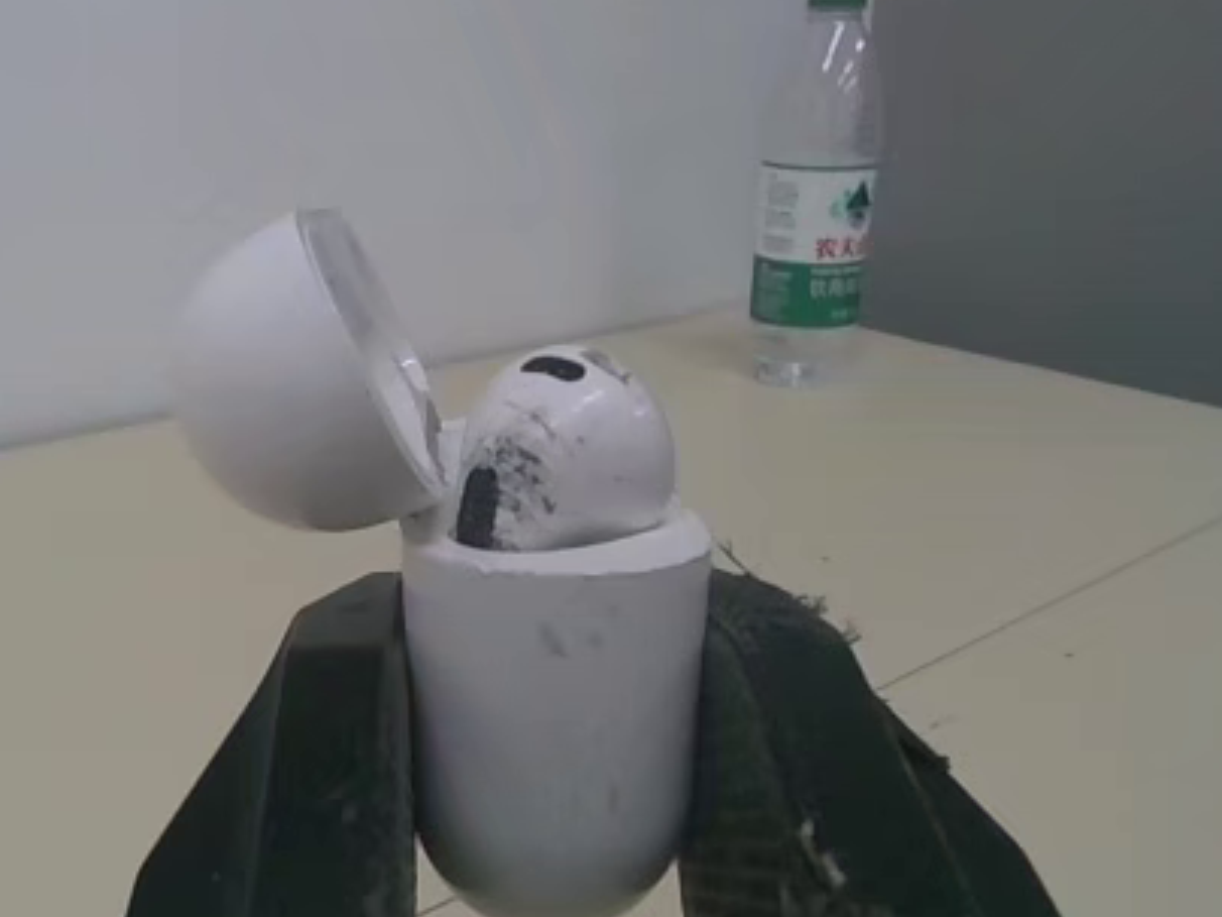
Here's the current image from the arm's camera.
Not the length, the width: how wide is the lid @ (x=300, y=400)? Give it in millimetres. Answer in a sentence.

The span of the lid @ (x=300, y=400) from edge to edge is 15 mm.

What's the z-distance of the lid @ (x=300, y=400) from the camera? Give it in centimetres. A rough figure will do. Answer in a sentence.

The estimated depth of the lid @ (x=300, y=400) from the camera is 7 cm.

